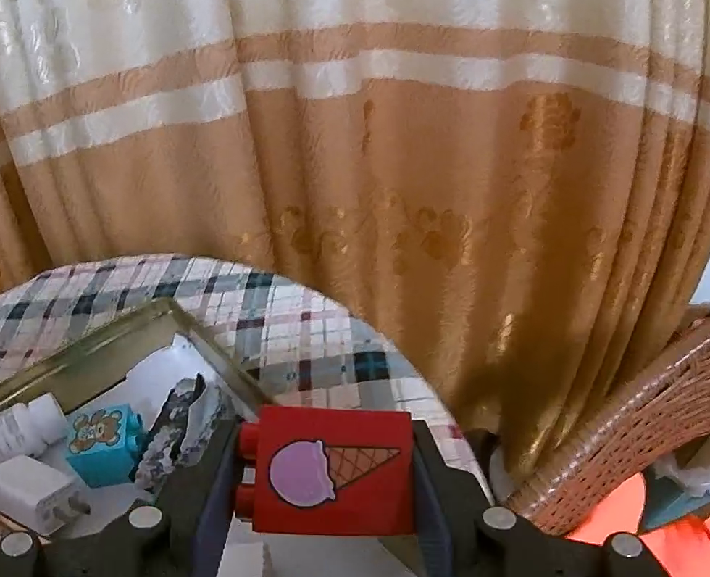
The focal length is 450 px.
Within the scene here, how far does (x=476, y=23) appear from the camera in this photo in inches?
14.86

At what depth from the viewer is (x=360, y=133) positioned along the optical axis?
0.424 meters

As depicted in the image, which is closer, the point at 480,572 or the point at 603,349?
the point at 480,572

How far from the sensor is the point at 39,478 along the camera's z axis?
17.8cm

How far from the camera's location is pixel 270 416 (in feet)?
0.325

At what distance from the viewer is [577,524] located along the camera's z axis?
0.260m

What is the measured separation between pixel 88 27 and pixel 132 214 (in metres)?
0.202

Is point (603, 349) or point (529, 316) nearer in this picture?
point (603, 349)

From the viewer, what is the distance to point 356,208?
1.482 feet

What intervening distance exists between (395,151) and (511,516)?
1.526ft

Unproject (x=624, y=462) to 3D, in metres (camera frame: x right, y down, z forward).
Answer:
(0.191, 0.116, 0.252)

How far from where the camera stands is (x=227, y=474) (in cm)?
8.9

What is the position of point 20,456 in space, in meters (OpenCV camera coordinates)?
(-0.196, 0.097, 0.194)

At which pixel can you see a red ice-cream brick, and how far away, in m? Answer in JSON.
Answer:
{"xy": [335, 470], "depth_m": 0.094}

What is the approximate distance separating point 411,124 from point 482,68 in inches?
4.09

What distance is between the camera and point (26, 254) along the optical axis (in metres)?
0.445

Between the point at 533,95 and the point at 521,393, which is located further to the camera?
the point at 521,393

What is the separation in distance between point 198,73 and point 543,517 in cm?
41.6
